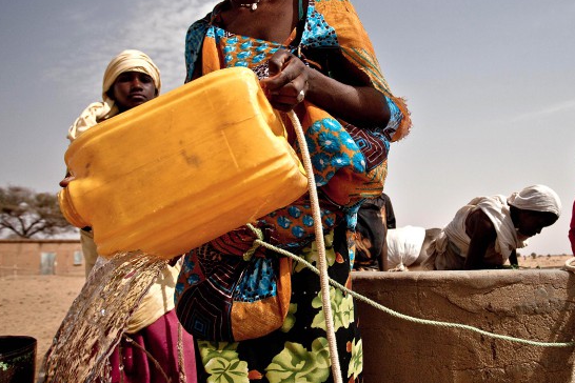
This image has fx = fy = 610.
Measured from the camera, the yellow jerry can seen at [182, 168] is 38 inches away.
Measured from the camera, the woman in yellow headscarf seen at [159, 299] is 86 inches away.
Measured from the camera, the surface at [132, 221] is 38 inches away.
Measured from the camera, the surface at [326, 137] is 43 inches away.
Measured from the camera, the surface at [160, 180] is 38 inches away.
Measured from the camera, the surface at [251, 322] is 46 inches away.
